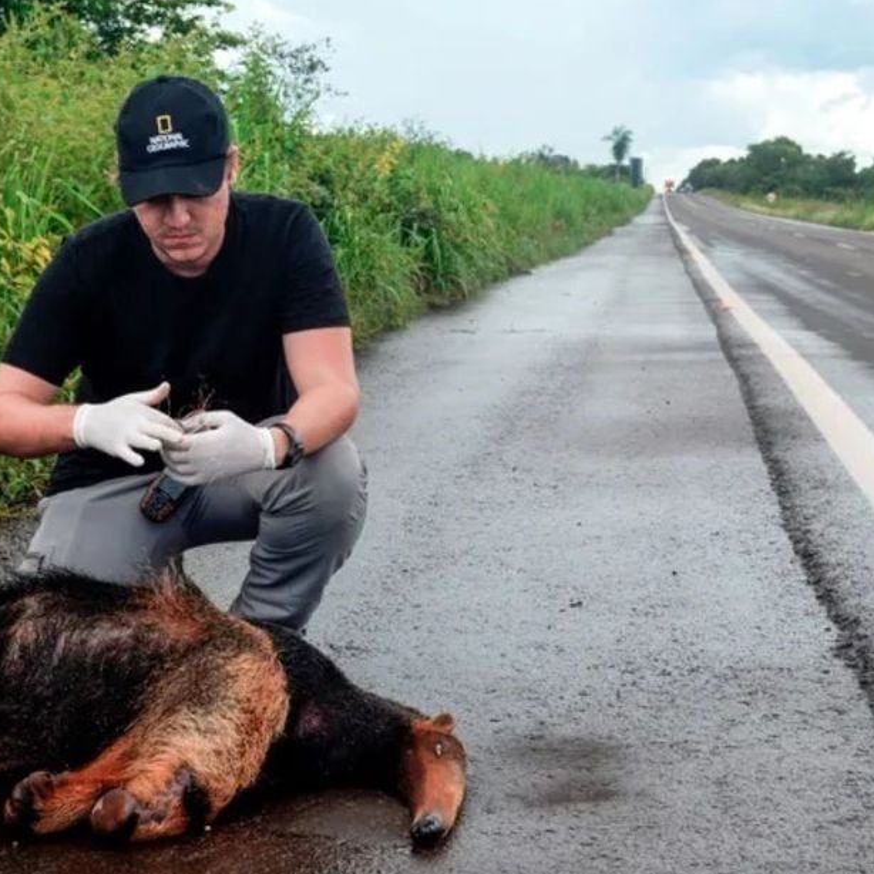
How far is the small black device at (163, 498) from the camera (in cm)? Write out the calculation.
Opposite edges: (177, 479), (146, 519)
Actual span ≈ 12.1 cm
Span in the image = √((177 − 146)² + (519 − 479)²) = 51 px
Focal length ≈ 1590 px
Depth = focal length × actual span ÷ span in the image = 1590 × 12.1 ÷ 51 = 377.2 cm
